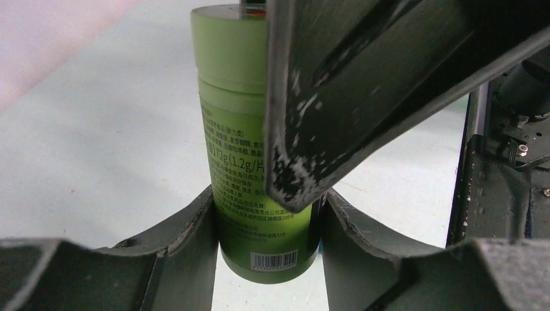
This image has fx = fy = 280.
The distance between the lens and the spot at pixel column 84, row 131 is 43.6 cm.
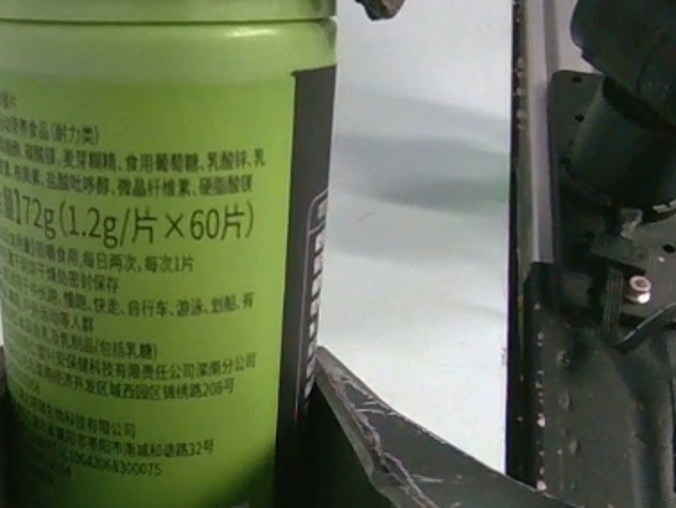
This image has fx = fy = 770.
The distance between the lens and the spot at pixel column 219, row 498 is 10.7 cm.
